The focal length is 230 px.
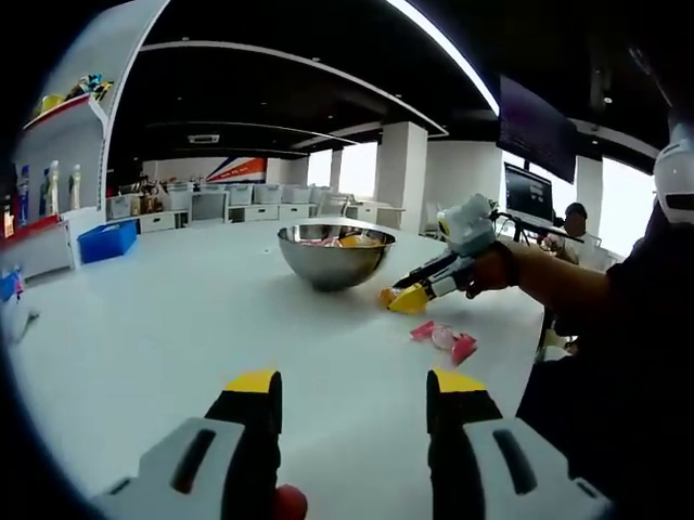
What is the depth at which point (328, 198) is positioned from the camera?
2.826 m

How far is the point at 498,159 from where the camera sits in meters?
3.690

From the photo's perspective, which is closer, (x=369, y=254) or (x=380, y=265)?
(x=369, y=254)

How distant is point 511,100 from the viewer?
594mm

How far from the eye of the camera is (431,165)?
4.867 metres

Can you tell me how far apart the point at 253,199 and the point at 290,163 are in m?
5.007

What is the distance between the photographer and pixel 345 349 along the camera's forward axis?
237mm

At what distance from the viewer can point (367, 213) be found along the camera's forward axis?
3.358 m

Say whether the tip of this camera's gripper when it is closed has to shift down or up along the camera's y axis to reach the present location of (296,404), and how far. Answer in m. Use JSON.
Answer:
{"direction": "down", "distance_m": 0.064}

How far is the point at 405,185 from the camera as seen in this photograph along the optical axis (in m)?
4.229

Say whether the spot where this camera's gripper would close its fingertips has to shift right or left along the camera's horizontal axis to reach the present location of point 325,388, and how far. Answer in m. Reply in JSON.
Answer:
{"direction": "left", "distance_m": 0.023}

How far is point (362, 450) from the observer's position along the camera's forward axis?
0.121 m

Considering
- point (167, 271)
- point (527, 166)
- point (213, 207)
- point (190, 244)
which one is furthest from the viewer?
point (213, 207)

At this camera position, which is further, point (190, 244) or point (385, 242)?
point (190, 244)

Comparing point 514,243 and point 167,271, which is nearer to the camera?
point 514,243

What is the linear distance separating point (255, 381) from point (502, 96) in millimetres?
1100

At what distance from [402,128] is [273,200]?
3.212 metres

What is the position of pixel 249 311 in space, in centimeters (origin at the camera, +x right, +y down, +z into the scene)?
(-14.3, 6.5, 28.6)

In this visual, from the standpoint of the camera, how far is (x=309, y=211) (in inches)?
108.35

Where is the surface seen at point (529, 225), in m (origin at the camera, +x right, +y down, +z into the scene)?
(0.684, -0.149, 0.693)

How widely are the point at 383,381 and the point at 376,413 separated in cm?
3.9

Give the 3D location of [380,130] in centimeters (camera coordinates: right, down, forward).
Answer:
(62.1, -324.9, 487.4)

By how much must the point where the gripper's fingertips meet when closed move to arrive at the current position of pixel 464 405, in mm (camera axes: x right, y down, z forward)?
(46, 6, -54)

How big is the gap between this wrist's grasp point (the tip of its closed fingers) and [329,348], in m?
0.120

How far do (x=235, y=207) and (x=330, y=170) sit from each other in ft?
14.608

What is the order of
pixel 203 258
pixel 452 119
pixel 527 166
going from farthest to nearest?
pixel 452 119
pixel 527 166
pixel 203 258

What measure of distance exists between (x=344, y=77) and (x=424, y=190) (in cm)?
332.8
